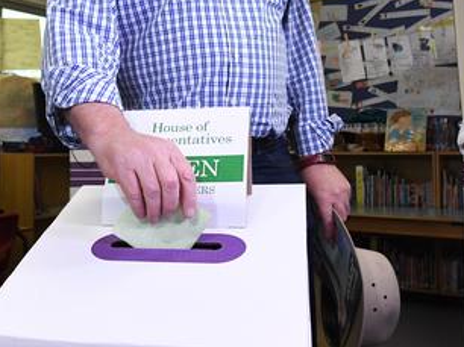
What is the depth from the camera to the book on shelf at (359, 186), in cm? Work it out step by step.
Edge pixels: (360, 165), (359, 206)
Real size parallel to the image plane ≈ 30.5 cm
Size in the image = √((360 − 359)² + (206 − 165)²) = 41 px
Focal length ≈ 690 px
Depth = focal length × real size / size in the image = 690 × 30.5 / 41 = 513.3 cm
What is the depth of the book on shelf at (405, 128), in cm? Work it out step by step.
Edge pixels: (405, 109), (405, 152)
Real size parallel to the image plane ≈ 30.7 cm
Size in the image = 152 − 109 = 43 px
Depth = focal length × real size / size in the image = 690 × 30.7 / 43 = 492.6 cm
